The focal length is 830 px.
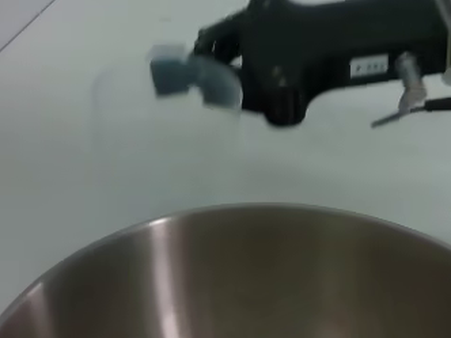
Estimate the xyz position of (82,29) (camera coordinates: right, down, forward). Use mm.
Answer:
(-115, -113, 659)

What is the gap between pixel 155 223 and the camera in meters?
0.346

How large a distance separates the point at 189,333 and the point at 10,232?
0.153 metres

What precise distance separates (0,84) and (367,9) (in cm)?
30.7

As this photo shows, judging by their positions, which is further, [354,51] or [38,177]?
[38,177]

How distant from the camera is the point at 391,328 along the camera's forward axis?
0.362 m

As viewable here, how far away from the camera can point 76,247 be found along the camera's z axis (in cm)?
46.1

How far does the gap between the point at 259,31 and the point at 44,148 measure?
0.658 feet

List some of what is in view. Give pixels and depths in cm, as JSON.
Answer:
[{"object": "faint grain cup", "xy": [132, 107], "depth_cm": 57.1}]

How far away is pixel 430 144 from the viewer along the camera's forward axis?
0.538m

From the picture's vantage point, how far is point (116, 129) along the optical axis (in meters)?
0.551

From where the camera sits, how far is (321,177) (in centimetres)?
51.2

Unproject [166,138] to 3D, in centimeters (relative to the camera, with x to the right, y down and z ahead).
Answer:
(-3.9, -2.1, 54.4)

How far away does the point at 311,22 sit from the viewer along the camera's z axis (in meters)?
0.391

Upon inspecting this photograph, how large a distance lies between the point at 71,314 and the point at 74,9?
41.6cm

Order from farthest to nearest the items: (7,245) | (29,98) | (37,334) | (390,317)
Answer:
(29,98) > (7,245) > (390,317) > (37,334)

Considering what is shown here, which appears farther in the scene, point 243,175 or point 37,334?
point 243,175

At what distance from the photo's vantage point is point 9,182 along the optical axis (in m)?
0.506
